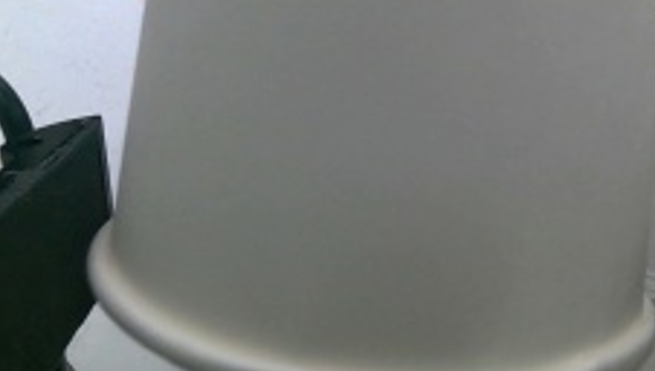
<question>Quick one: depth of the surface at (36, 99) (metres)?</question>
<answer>0.359 m.</answer>
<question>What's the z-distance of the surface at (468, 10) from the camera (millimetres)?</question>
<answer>61 mm.</answer>
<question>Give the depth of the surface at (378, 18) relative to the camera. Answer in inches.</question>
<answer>2.4 in.</answer>
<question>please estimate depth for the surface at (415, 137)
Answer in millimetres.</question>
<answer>63 mm.</answer>
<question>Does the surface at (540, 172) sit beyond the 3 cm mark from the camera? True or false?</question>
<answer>True.</answer>
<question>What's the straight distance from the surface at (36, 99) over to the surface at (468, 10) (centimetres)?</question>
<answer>35.0 cm.</answer>
